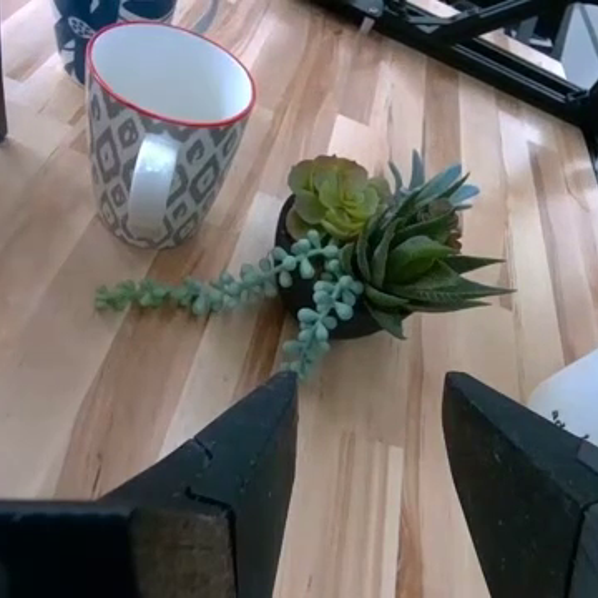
gripper tip distance to the grey-patterned mug located at 168,98: 10 inches
